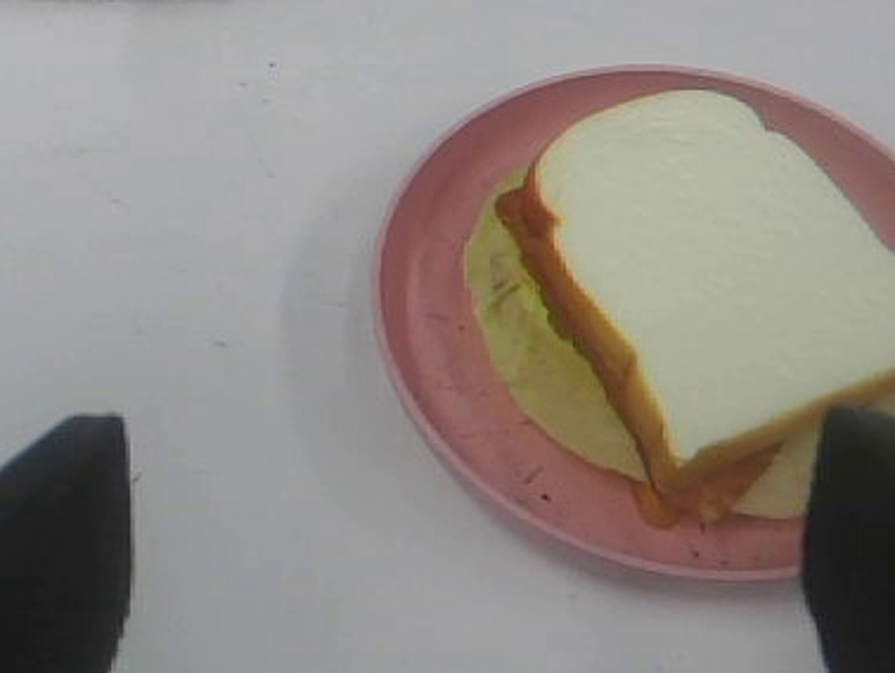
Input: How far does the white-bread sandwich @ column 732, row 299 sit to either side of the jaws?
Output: My estimate is 0.086 m right.
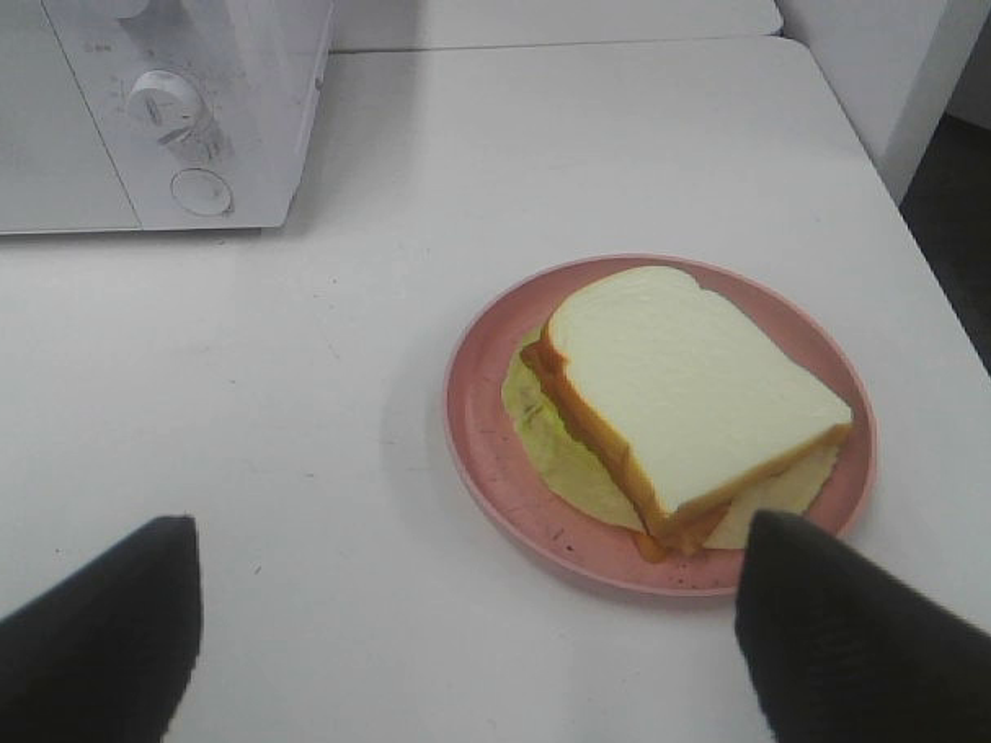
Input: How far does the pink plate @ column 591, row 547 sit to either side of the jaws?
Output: My estimate is 0.061 m right.
